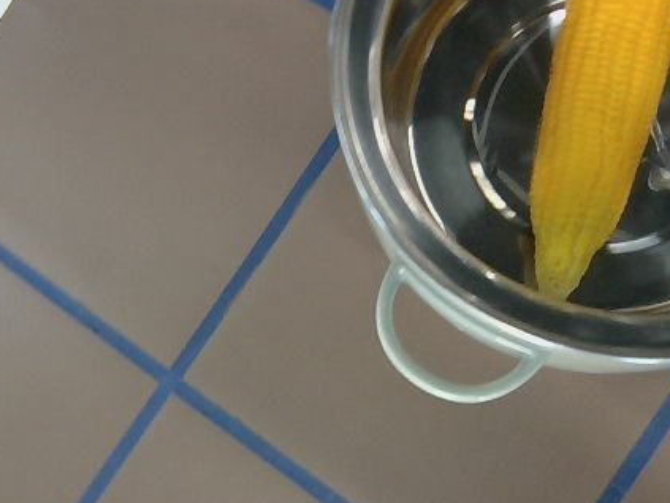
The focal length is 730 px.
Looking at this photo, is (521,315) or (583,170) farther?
(583,170)

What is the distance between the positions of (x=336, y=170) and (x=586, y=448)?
208 mm

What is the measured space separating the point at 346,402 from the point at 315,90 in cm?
18.4

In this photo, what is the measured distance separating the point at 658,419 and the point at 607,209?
0.426 ft

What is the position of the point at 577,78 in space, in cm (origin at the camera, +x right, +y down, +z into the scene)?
(10.7, -7.7, 32.7)

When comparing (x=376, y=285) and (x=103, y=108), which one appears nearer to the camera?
(x=376, y=285)

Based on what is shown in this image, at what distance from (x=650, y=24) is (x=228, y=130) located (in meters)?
0.24

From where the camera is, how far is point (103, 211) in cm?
45.5

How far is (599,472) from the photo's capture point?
38.4 cm

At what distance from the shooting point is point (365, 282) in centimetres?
42.0

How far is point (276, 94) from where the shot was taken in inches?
17.50

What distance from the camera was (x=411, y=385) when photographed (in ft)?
1.34

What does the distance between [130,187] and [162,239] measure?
0.04 metres

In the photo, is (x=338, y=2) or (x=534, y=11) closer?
(x=338, y=2)

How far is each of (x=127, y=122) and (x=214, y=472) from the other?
0.22 m

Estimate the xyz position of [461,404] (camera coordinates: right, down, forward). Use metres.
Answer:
(0.070, 0.084, 0.401)

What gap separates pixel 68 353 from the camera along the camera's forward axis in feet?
1.47

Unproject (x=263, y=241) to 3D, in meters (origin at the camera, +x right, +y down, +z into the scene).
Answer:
(-0.042, -0.006, 0.434)

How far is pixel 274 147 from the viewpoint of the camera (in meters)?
0.44

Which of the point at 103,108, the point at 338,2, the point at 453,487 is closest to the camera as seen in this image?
the point at 338,2

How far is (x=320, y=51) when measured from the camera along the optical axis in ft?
1.45

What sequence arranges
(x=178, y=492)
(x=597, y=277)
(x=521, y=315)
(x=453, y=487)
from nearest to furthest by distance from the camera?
(x=521, y=315) → (x=597, y=277) → (x=453, y=487) → (x=178, y=492)

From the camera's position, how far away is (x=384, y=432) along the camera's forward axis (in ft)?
1.33
